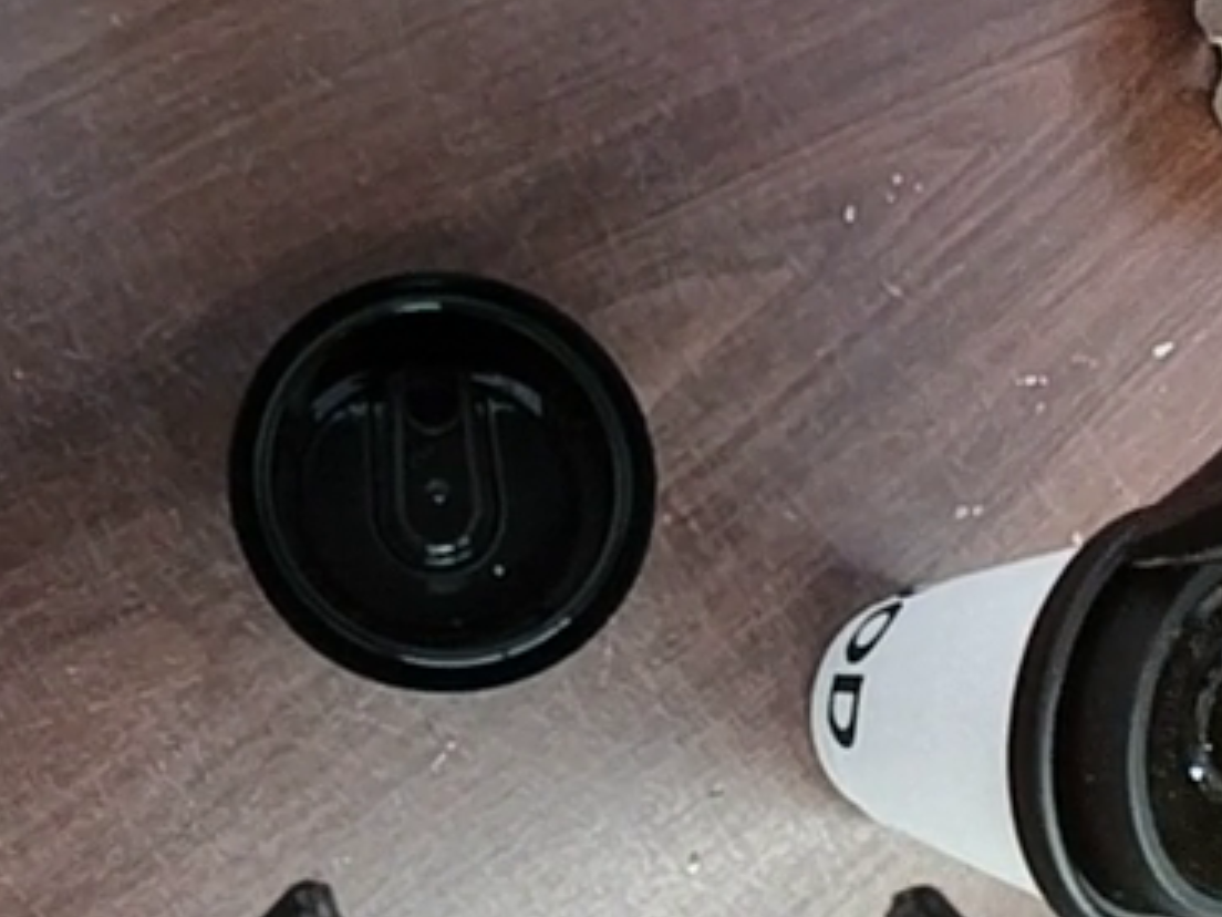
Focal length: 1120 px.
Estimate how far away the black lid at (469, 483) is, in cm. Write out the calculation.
Actual size ≈ 8.8 cm
Opposite edges: (234, 483), (652, 483)
Apparent size = 652 - 234 = 418 px
Depth = focal length · actual size / apparent size = 1120 · 8.8 / 418 = 23.6 cm
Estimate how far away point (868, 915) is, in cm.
27.0
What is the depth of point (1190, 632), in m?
0.17
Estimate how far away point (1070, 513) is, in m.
0.32
